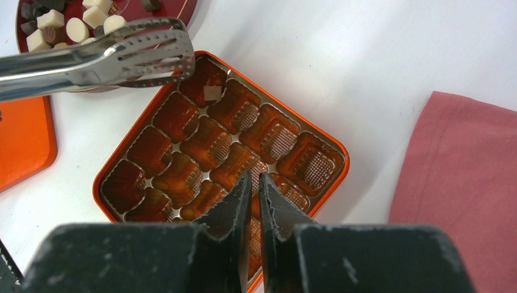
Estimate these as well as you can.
Horizontal move in the image needed to bring the orange box at pixel (284, 148) to the chocolate at pixel (54, 36): left.
The way the chocolate at pixel (54, 36) must go, vertically in the frame, to land at the orange box at pixel (284, 148) is down.
